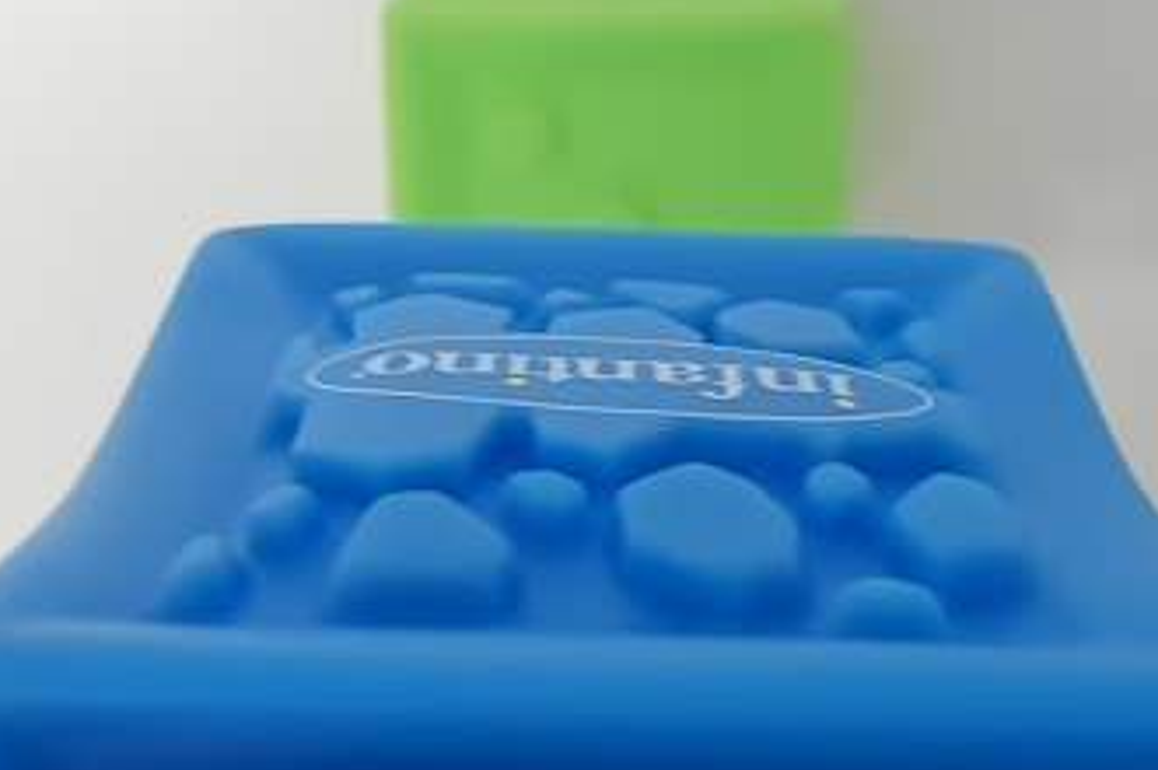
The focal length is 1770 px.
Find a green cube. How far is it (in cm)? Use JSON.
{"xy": [645, 78], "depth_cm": 20.6}
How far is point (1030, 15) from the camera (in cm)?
25.6
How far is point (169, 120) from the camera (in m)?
0.261
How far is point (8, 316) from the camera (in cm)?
27.0
